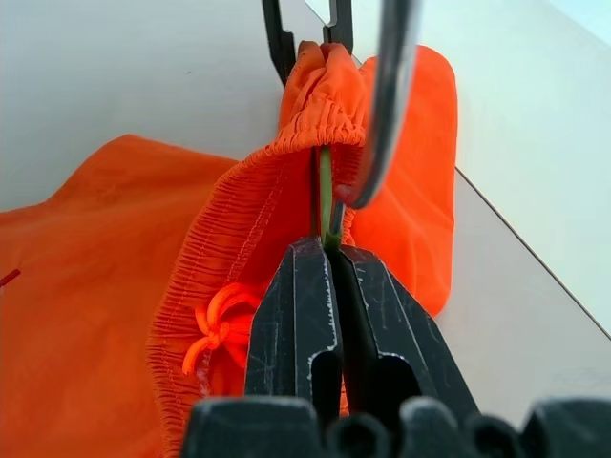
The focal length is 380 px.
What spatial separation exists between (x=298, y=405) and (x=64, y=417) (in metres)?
0.167

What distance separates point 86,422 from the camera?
16.7cm

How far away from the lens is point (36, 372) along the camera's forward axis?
173mm

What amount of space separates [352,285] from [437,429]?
27 millimetres

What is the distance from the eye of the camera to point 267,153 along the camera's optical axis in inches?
4.07

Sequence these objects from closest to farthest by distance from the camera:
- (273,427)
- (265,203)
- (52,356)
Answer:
(273,427) → (265,203) → (52,356)

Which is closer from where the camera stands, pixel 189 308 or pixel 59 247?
pixel 189 308

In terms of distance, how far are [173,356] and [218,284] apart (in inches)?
1.02

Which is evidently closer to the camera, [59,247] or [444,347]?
[444,347]

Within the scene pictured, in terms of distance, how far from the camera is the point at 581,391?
0.589 feet

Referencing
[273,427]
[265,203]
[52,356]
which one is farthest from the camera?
[52,356]

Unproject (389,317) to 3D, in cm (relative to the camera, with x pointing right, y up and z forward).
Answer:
(1.5, -1.5, 6.4)

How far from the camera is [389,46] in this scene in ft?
0.227

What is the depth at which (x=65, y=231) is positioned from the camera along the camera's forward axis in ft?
0.683

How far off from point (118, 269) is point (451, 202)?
0.186m

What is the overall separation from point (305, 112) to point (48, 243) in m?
0.173

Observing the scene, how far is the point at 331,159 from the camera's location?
0.337 feet

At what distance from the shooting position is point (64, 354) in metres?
0.179

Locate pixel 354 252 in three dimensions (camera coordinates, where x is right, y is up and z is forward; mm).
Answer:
(12, -5, 83)

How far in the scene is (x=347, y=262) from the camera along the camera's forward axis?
0.078 meters

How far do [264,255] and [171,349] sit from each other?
4.1 cm

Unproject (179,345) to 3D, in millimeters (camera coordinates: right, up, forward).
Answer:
(-38, -37, 118)

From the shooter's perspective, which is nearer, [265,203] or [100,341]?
[265,203]
